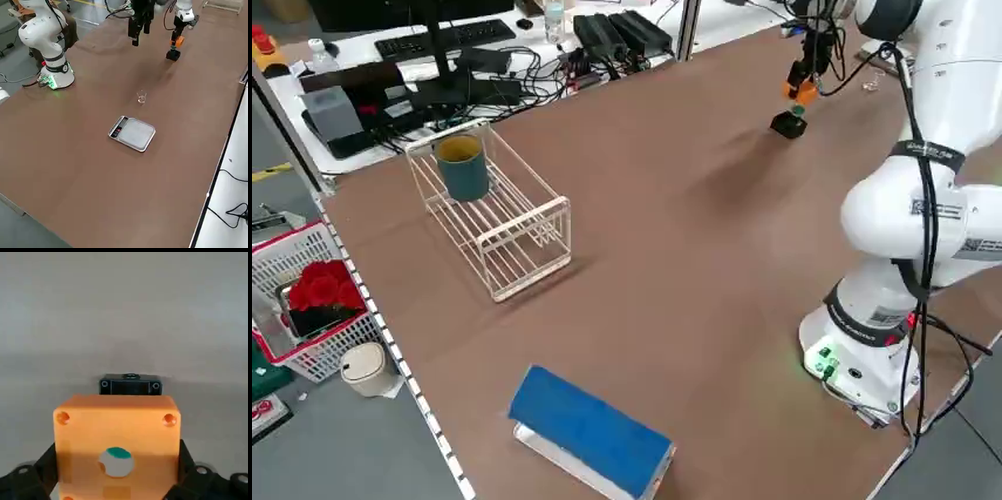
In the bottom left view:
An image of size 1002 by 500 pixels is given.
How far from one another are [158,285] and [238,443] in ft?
0.730

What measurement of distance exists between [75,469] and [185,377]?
0.171 meters

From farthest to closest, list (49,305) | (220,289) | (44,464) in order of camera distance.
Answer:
(49,305), (220,289), (44,464)

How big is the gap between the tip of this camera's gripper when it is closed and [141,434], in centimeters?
4.4

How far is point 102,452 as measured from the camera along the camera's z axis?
12.1cm

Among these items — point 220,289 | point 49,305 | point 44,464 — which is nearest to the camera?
point 44,464

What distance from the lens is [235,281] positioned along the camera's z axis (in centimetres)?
22.1

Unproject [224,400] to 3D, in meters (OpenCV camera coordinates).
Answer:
(0.125, 0.031, 0.245)

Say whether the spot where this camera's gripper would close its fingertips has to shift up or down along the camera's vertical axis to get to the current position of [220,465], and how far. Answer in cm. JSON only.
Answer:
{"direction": "down", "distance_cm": 6.7}

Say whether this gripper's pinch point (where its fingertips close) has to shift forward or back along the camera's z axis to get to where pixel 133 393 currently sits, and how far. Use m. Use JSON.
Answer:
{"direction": "forward", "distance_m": 0.066}

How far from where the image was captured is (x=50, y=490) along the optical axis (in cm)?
11.4

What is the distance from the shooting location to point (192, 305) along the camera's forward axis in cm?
22.9

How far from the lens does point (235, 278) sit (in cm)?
22.0

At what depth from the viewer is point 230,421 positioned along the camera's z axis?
0.250 meters

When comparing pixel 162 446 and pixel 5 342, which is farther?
pixel 5 342

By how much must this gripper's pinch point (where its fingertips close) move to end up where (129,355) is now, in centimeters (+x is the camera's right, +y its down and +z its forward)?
(0.8, -7.8, 9.1)

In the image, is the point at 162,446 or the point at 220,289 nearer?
the point at 162,446

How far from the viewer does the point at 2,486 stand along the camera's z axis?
0.097 m

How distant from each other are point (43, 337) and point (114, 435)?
7.17 inches

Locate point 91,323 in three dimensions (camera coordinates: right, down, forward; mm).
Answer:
(-39, -64, 243)

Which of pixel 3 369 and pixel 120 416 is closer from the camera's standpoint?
pixel 120 416

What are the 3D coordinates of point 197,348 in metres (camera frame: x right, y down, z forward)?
(0.088, -0.033, 0.237)

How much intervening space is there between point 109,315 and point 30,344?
0.344 feet

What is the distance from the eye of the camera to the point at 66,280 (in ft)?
0.778

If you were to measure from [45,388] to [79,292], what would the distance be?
12.8cm

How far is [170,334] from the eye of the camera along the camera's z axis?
9.34 inches

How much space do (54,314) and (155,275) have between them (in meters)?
0.128
